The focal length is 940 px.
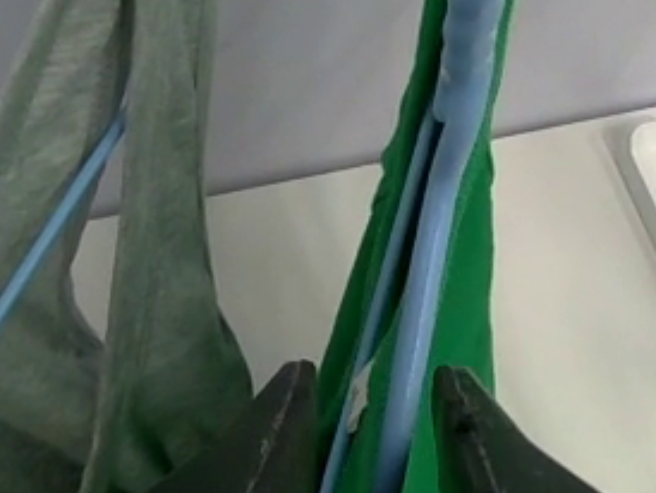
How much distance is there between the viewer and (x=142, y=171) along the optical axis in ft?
0.781

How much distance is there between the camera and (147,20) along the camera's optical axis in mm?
210

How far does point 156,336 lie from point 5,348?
0.061 metres

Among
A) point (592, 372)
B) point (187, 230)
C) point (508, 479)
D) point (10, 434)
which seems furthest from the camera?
point (592, 372)

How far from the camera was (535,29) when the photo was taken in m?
0.519

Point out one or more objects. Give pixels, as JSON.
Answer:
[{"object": "blue hanger", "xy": [451, 84]}]

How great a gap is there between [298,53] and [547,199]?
212mm

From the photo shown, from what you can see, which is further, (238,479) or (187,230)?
(187,230)

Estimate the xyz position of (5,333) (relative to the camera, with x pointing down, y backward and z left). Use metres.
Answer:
(0.021, -0.226, 0.076)

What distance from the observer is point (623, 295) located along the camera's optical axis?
574 mm

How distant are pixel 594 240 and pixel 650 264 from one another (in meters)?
0.039

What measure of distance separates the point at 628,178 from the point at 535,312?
119 mm

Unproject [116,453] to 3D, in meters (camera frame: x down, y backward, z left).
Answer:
(0.064, -0.293, 0.065)

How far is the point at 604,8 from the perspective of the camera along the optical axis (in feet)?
1.699

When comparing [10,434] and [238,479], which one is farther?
[10,434]

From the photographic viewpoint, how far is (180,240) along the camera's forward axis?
10.73 inches

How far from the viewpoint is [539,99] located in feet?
1.949

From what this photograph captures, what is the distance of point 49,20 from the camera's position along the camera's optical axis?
0.200m
